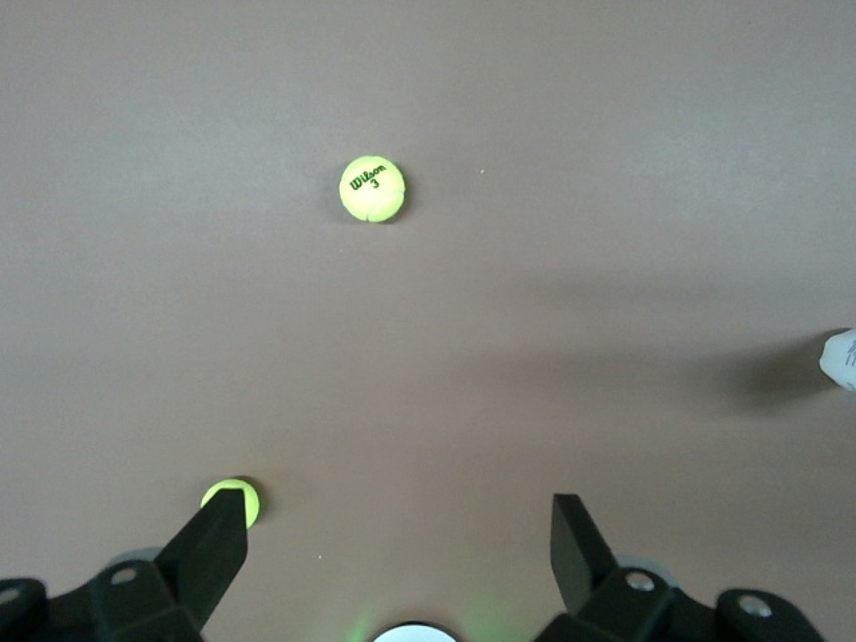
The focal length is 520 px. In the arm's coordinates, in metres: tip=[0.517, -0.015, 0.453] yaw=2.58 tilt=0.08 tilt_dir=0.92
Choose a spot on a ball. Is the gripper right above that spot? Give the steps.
Ball: pixel (372, 181)
Spot straight below the gripper: (426, 315)
Offset right in the image ≈ -0.050 m
Offset up in the image ≈ 0.149 m
Image right, in the arm's axes = (cos(yaw), sin(yaw)) = (cos(2.58), sin(2.58)) = (-0.846, 0.533)
Image up, in the arm's axes = (-sin(yaw), cos(yaw)) = (-0.533, -0.846)
Move = offset right × image right + offset up × image up = -0.050 × (-0.846, 0.533) + 0.149 × (-0.533, -0.846) = (-0.037, -0.153) m
Target = tip + move = (0.517, -0.015) + (-0.037, -0.153) = (0.480, -0.168) m
Length of the move = √((-0.037)² + (-0.153)²) = 0.157 m
Lined up (within 0.02 m)? 0.157 ≥ 0.02, so no
